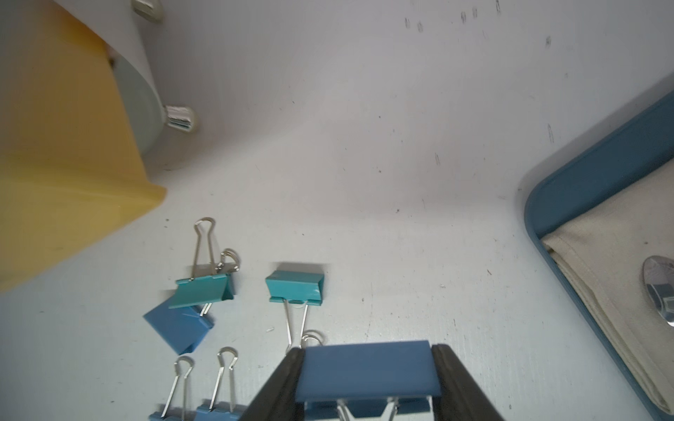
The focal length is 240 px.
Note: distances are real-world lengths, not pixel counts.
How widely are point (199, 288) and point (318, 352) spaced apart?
183 mm

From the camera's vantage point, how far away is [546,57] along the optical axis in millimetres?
208

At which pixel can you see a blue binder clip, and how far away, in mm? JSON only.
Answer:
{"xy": [367, 376], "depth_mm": 77}

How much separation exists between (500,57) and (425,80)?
6.7 cm

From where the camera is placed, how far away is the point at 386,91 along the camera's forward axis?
0.734 ft

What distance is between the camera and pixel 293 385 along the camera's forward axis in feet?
0.243

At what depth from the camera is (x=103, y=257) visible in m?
0.250

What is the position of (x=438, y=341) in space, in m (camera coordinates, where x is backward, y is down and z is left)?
(-0.208, 0.102, -0.080)

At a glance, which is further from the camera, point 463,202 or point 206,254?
point 206,254

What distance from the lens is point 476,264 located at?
207 mm

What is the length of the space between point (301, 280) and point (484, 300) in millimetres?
161

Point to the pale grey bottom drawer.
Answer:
(146, 109)

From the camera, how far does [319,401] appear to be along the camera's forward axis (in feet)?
0.239

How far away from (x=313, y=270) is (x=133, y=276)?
7.59 inches

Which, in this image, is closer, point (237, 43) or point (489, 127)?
point (489, 127)

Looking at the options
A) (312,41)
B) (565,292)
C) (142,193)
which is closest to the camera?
(142,193)

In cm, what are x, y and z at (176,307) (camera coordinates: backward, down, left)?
(-22.4, 8.0, 16.2)

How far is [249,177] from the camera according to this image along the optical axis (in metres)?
0.235

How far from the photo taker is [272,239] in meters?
0.229
